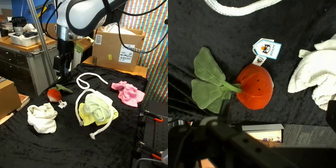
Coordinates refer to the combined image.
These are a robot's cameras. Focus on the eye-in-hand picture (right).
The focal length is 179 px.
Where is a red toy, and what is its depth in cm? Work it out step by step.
Position in the image: (253, 87)
Edge pixels: (243, 104), (266, 69)
Apparent size = sqrt((266 - 243)**2 + (104 - 69)**2) = 42 px
True size ~ 7.8 cm
Depth = focal length * true size / apparent size = 179 * 7.8 / 42 = 33.2 cm
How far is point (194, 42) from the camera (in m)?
0.345
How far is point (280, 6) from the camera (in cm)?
31.8
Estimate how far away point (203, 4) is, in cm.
31.4
